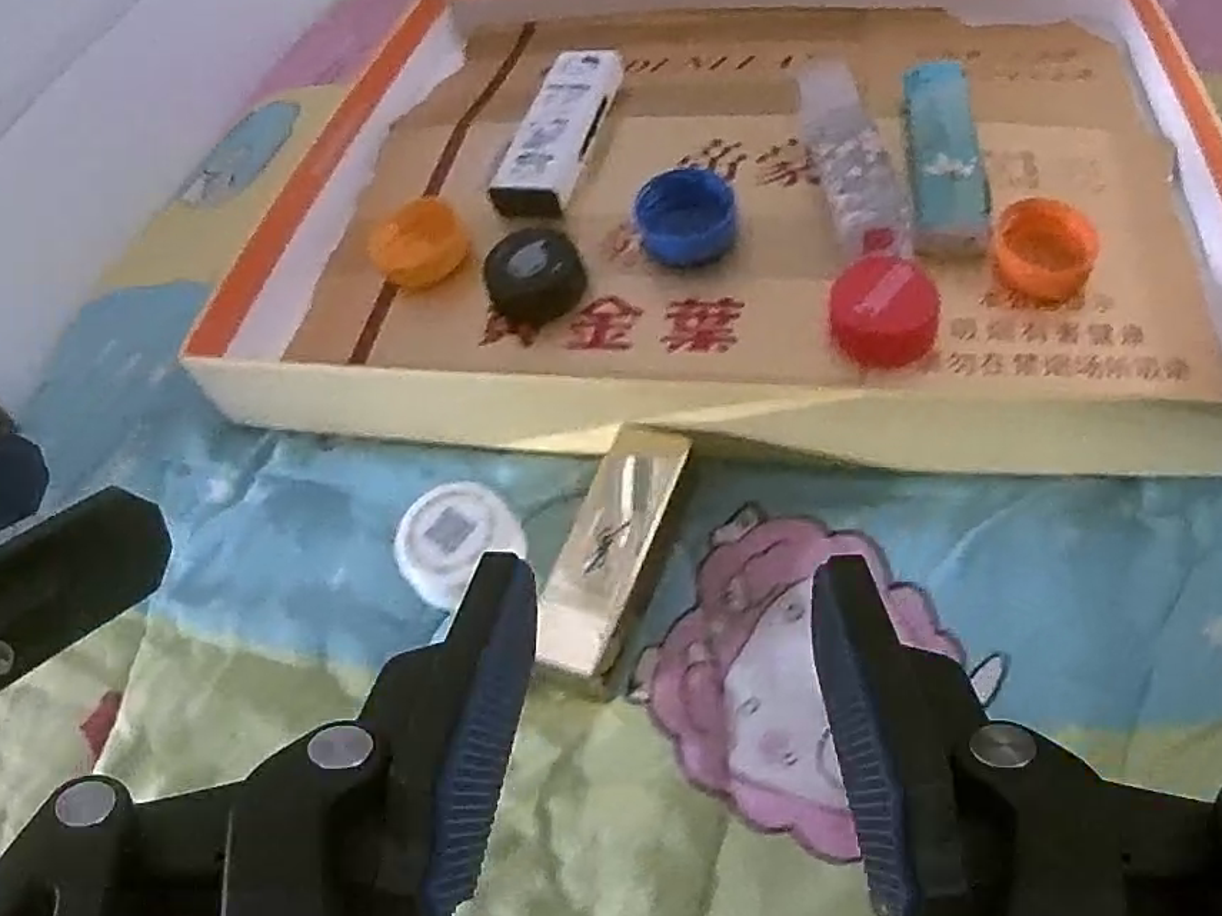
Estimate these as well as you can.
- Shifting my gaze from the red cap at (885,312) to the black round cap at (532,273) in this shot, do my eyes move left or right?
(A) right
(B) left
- B
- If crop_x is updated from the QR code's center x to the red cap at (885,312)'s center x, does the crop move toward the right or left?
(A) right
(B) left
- A
